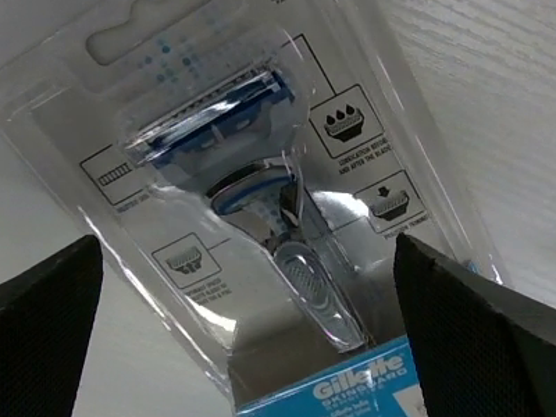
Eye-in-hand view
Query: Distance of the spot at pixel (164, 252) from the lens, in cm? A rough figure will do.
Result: 17 centimeters.
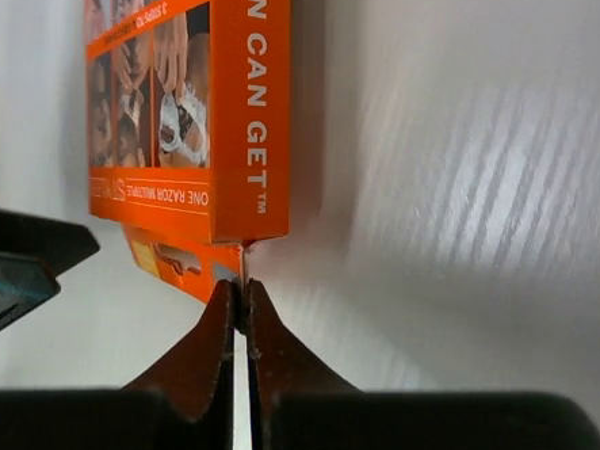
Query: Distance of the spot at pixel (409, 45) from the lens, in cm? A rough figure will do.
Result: 14 centimeters.
